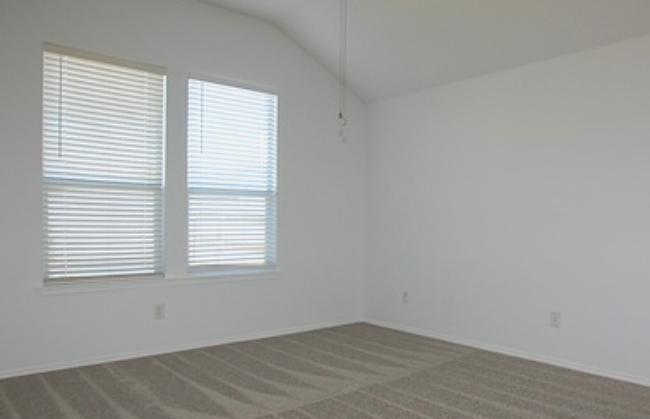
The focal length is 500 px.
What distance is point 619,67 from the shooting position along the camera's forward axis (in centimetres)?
358

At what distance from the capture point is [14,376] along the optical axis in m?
3.67

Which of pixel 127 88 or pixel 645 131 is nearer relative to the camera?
pixel 645 131

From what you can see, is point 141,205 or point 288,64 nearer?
point 141,205

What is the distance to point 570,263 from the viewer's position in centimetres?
379

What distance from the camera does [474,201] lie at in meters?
4.58

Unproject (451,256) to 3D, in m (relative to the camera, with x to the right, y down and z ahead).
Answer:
(1.24, 0.46, 4.75)

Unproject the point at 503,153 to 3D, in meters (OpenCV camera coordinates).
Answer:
(1.58, -0.48, 4.35)

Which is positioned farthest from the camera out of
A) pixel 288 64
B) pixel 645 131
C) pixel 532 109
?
pixel 288 64

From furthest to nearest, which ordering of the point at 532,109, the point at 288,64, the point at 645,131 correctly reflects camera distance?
1. the point at 288,64
2. the point at 532,109
3. the point at 645,131

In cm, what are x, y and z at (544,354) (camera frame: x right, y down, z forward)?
(182, 120, 389)

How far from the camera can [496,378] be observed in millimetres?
3477

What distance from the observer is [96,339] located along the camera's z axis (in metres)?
4.04

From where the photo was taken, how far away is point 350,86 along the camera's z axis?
5.61 meters

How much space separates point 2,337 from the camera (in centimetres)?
369

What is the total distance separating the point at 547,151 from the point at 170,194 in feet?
10.4

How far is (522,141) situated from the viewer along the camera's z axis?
4205 millimetres

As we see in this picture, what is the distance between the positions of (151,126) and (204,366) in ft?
6.61

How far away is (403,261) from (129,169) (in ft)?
8.89

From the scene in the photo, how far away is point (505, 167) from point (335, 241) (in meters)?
2.01

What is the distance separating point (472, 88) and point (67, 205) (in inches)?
138

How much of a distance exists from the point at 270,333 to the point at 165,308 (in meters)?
1.05
